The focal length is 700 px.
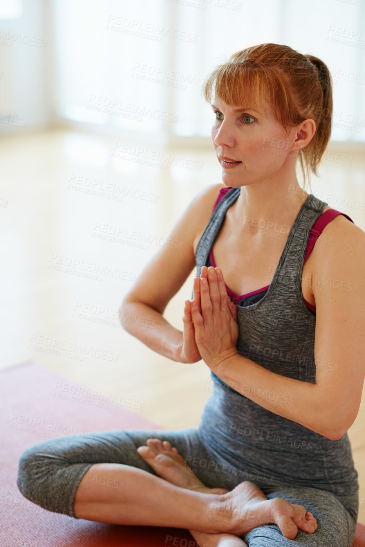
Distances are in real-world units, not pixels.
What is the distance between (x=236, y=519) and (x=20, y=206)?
3495mm

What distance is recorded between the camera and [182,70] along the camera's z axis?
680 cm

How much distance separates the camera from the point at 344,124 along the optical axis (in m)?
6.51

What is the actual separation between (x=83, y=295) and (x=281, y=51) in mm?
2008

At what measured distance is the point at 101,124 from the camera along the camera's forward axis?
24.2ft

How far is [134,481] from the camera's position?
1555mm

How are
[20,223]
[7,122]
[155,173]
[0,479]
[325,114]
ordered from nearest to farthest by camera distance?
[325,114]
[0,479]
[20,223]
[155,173]
[7,122]

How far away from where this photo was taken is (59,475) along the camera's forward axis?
157cm

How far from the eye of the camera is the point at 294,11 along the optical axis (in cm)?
637

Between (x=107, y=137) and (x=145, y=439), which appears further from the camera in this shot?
(x=107, y=137)

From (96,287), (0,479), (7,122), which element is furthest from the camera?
(7,122)

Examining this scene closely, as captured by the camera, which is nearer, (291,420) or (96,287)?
(291,420)

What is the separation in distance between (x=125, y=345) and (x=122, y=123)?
491 centimetres

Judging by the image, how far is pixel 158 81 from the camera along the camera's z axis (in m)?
6.90

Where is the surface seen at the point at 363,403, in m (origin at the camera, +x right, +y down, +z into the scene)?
(0.61, 0.43, 2.35)

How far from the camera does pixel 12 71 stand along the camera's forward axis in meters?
7.18

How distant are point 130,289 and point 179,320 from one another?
1.23m

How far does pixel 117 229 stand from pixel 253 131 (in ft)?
9.45

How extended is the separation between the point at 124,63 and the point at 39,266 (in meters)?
4.03

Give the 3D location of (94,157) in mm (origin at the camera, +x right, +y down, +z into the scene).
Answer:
(-782, -1032, 6253)

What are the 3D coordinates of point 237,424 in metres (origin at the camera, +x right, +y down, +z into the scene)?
(0.12, 0.34, 1.59)

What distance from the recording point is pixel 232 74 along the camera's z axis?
4.56ft

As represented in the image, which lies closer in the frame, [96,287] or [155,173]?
[96,287]
